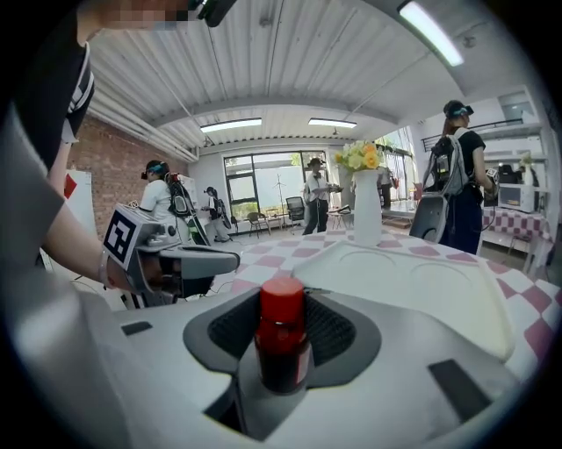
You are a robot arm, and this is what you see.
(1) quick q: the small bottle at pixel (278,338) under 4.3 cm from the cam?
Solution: No
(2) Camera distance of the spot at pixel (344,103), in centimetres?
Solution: 211.4 cm
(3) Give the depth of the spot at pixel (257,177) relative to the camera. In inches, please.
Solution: 166.3 in
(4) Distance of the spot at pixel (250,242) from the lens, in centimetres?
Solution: 336.2 cm
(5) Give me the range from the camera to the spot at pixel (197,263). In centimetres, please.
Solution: 15.3 cm
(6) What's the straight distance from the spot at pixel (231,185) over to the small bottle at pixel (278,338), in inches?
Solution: 181.2 in
